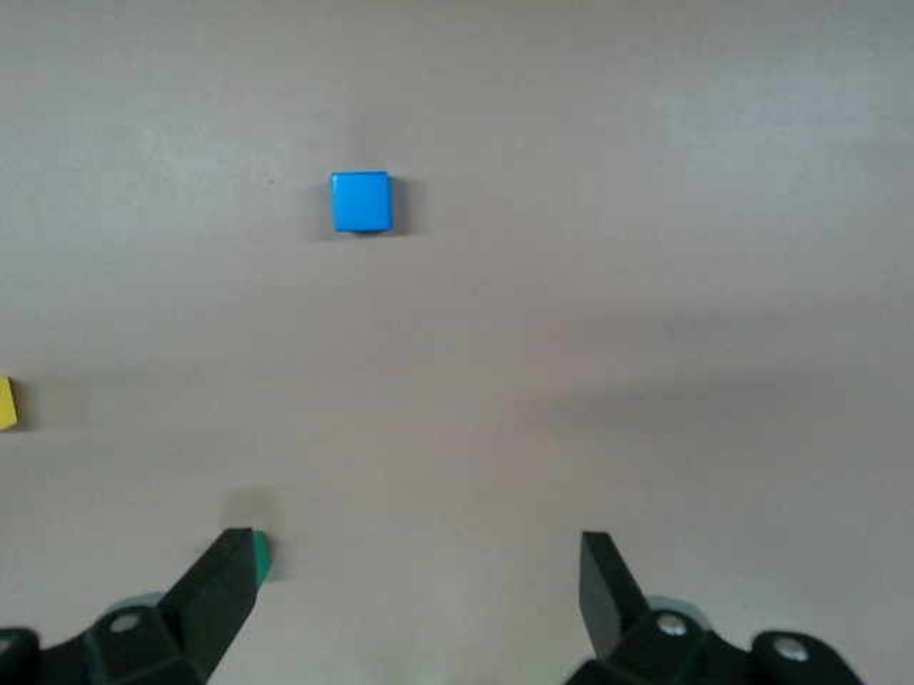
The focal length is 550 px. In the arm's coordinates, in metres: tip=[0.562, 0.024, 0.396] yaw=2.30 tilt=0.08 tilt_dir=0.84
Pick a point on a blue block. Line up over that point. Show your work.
Blue block: pixel (363, 207)
Going straight down, the gripper lands at: (441, 325)
Offset right in the picture ≈ -0.066 m
Offset up in the picture ≈ 0.114 m
Picture right, in the arm's axes = (cos(yaw), sin(yaw)) = (cos(2.30), sin(2.30)) = (-0.666, 0.746)
Picture up, in the arm's axes = (-sin(yaw), cos(yaw)) = (-0.746, -0.666)
Move = offset right × picture right + offset up × picture up = -0.066 × (-0.666, 0.746) + 0.114 × (-0.746, -0.666) = (-0.041, -0.125) m
Target = tip + move = (0.562, 0.024) + (-0.041, -0.125) = (0.521, -0.101) m
Distance to move = √((-0.041)² + (-0.125)²) = 0.132 m
Already lined up (within 0.02 m)? 0.132 ≥ 0.02, so no
